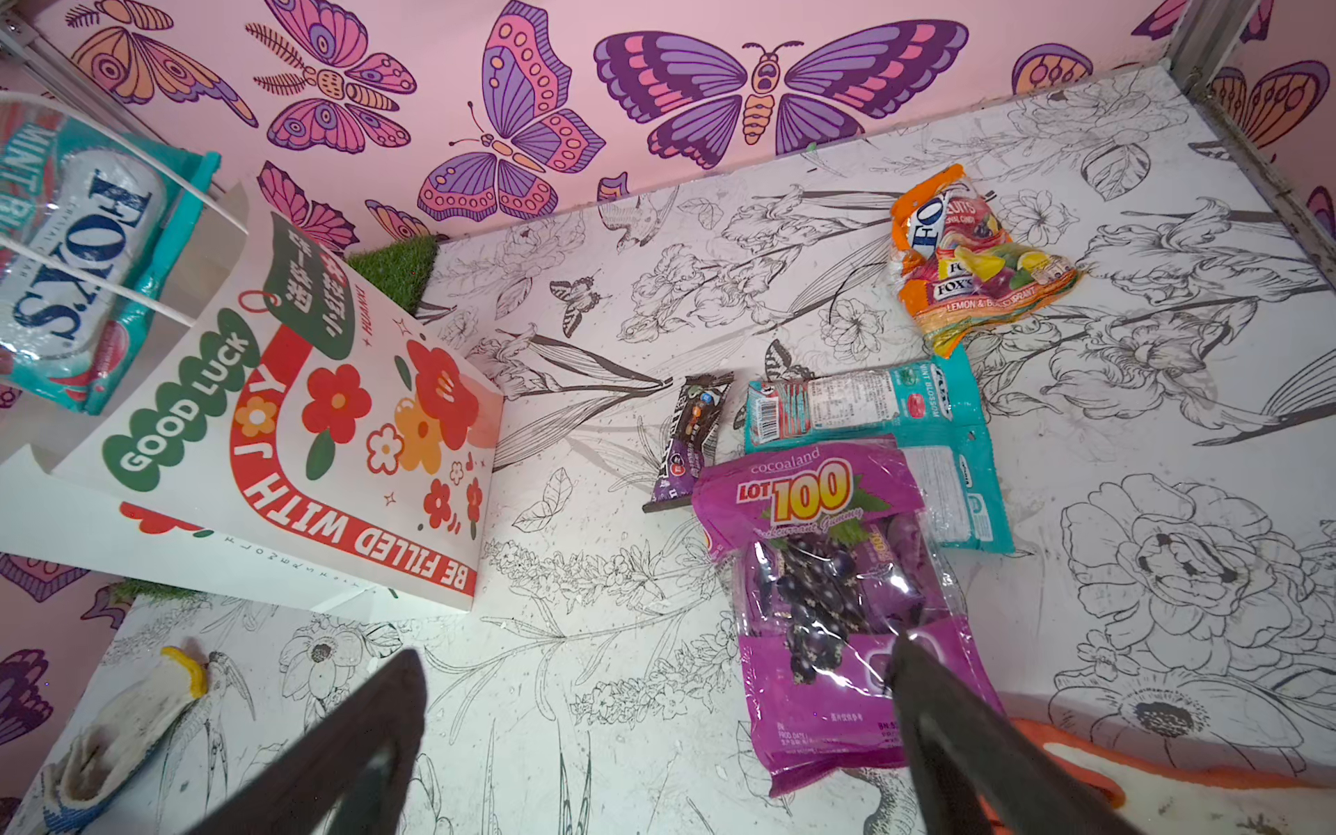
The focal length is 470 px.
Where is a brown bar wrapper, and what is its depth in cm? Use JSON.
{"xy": [692, 435], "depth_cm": 38.7}
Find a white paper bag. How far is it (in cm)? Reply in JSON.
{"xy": [288, 435], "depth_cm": 26.6}
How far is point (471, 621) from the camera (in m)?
0.401
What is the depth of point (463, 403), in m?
0.428
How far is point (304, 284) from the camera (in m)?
0.282
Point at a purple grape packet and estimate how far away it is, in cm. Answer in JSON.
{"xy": [817, 579], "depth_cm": 25.5}
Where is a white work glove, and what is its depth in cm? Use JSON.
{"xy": [122, 730], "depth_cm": 45.3}
